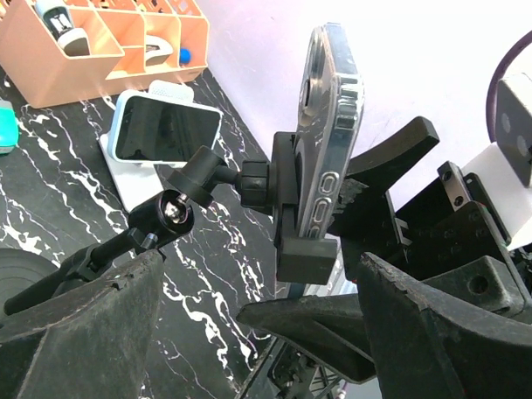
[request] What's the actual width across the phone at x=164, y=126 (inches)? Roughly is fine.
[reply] My estimate is 3 in.
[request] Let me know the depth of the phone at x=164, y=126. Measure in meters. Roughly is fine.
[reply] Depth: 0.42 m.
